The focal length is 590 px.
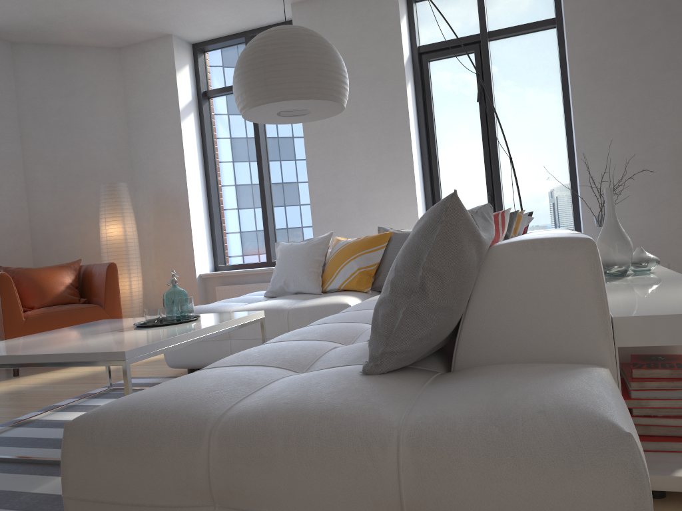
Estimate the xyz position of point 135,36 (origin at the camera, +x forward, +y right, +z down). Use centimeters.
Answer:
(582, -202, -216)

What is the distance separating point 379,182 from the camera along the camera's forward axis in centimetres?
521

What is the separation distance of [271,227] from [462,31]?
2.61 meters

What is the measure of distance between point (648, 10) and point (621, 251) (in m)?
2.84

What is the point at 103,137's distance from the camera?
6.00 m

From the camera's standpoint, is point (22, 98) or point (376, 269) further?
point (22, 98)

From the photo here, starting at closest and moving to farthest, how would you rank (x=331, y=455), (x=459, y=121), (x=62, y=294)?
(x=331, y=455) < (x=62, y=294) < (x=459, y=121)

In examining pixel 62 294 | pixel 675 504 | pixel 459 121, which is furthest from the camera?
pixel 459 121

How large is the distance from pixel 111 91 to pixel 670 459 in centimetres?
593

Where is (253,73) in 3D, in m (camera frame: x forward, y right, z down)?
(2.82, -0.42, -0.87)

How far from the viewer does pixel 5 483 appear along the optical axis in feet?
7.02

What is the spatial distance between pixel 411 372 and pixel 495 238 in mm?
692

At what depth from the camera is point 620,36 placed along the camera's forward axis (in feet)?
14.8

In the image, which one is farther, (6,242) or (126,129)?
(126,129)

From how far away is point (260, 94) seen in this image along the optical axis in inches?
111

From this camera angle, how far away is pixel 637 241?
4526 mm

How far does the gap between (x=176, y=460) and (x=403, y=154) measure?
418 centimetres

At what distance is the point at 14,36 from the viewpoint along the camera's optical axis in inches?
219

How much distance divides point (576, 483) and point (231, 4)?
5235 mm

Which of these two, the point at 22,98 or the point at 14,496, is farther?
the point at 22,98

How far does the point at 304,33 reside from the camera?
2856 millimetres

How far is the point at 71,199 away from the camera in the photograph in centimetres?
586

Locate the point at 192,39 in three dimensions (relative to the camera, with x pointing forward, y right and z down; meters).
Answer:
(6.06, -1.52, -2.22)
